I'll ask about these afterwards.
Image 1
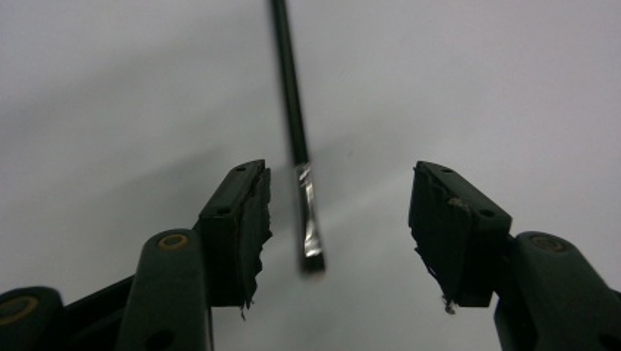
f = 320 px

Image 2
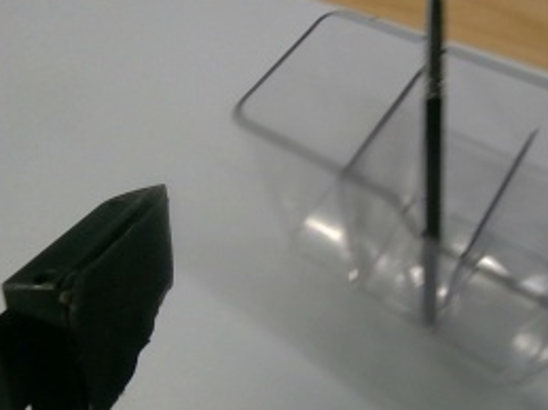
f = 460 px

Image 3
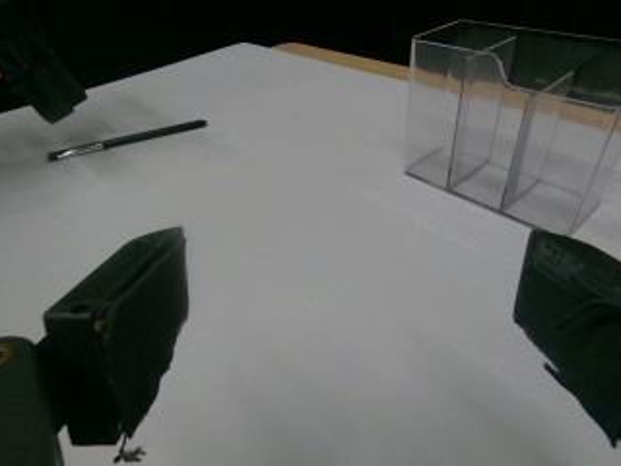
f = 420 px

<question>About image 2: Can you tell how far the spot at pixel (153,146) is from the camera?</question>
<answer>Roughly 29.0 cm from the viewpoint.</answer>
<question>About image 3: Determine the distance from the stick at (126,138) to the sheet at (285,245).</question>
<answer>Looks like 23.7 cm.</answer>
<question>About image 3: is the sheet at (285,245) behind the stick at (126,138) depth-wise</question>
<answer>No.</answer>
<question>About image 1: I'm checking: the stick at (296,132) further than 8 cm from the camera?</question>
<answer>Yes.</answer>
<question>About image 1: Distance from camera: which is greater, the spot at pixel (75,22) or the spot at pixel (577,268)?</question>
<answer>The spot at pixel (75,22), it's more distant.</answer>
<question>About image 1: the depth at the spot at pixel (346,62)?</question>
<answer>Roughly 15.1 cm.</answer>
